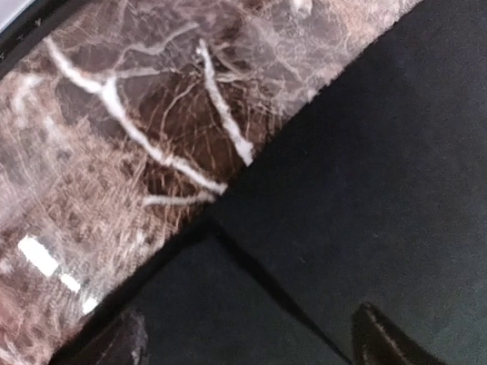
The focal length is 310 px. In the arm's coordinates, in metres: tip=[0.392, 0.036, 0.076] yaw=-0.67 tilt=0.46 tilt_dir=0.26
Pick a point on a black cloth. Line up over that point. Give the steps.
Black cloth: at (392, 198)
Spot straight below the gripper: (217, 266)
Offset right in the image ~ 0.102 m
Offset up in the image ~ 0.025 m
Image right, in the arm's axes = (cos(yaw), sin(yaw)) = (cos(-0.67), sin(-0.67)) = (0.784, -0.621)
Image up, in the arm's axes = (-sin(yaw), cos(yaw)) = (0.621, 0.784)
Move = offset right * image right + offset up * image up = 0.102 * (0.784, -0.621) + 0.025 * (0.621, 0.784) = (0.095, -0.044) m
New position = tip + move = (0.392, 0.036) + (0.095, -0.044) = (0.487, -0.008) m
Distance to move = sqrt(0.095**2 + (-0.044)**2) = 0.105 m
Lined up before moving (within 0.02 m)? 0.105 >= 0.02, so no
